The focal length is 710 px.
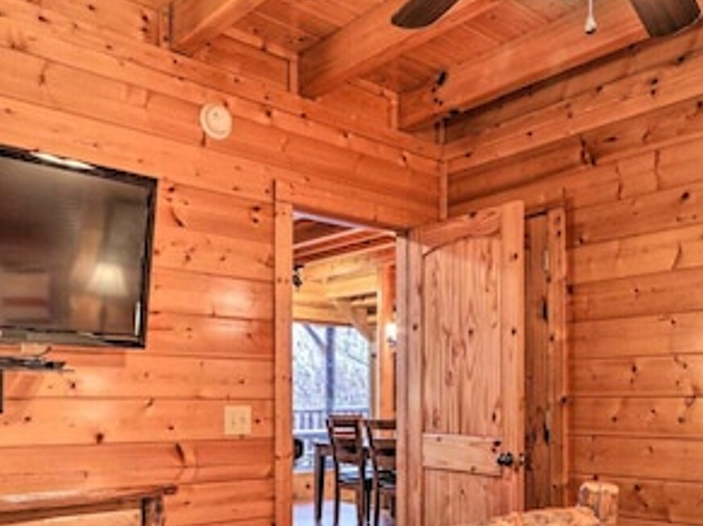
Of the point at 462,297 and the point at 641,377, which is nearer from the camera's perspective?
the point at 641,377

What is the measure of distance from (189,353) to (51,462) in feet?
2.18

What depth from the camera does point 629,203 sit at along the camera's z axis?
3181 millimetres

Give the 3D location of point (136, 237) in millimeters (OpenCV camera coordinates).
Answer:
(-799, -77, 2796)

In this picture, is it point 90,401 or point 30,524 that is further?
point 90,401

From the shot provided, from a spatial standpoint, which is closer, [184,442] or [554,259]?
[184,442]

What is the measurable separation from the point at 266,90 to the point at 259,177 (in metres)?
0.41

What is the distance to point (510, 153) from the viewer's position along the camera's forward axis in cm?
375

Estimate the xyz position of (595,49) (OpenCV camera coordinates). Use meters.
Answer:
(1.02, -0.87, 3.04)

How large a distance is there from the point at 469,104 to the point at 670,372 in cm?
163

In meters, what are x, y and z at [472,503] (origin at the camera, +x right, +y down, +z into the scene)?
(0.58, 1.16, 3.26)

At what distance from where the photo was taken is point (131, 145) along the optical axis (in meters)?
2.97

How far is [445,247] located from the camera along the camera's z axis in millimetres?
3712

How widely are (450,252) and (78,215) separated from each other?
1793 millimetres

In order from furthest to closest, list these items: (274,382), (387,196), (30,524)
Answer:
1. (387,196)
2. (274,382)
3. (30,524)

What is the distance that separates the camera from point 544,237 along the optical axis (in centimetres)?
350

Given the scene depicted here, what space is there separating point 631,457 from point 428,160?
6.38 ft

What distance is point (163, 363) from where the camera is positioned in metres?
2.89

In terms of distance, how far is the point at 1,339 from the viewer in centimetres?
245

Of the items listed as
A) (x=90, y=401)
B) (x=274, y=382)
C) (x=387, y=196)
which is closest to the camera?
(x=90, y=401)

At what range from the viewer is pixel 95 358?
8.96ft

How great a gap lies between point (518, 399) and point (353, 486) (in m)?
3.59

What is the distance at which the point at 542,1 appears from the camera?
10.1 feet
